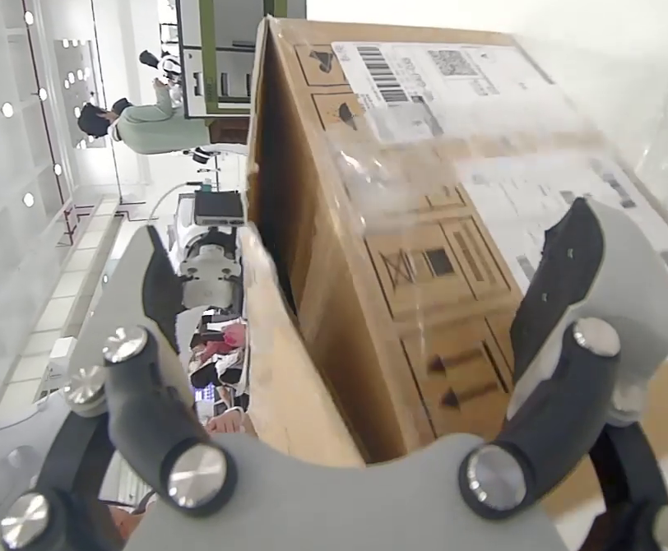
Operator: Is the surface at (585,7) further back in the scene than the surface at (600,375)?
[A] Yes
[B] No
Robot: A
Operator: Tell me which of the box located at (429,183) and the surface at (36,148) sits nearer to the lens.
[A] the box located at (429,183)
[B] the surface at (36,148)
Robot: A
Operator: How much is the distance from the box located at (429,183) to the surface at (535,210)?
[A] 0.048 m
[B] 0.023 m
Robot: A
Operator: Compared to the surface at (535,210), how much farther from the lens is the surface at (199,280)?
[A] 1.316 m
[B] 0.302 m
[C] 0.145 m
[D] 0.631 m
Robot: B
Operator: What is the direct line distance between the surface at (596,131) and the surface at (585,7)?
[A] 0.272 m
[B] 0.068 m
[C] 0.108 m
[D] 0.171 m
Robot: B
